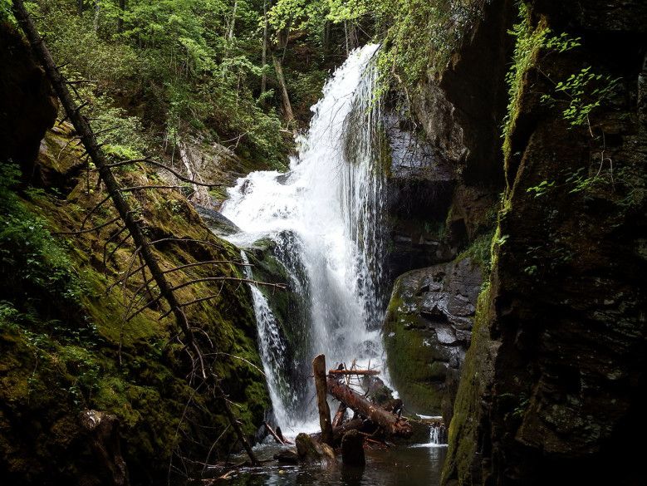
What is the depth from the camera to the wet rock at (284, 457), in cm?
647.7
